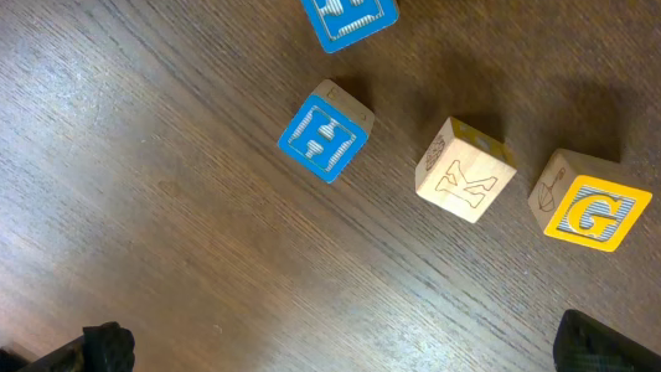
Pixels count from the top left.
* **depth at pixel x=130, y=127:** 22 cm
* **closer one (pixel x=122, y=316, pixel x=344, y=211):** pixel x=344, y=211
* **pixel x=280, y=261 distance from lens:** 24 cm
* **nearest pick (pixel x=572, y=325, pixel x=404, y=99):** pixel x=572, y=325
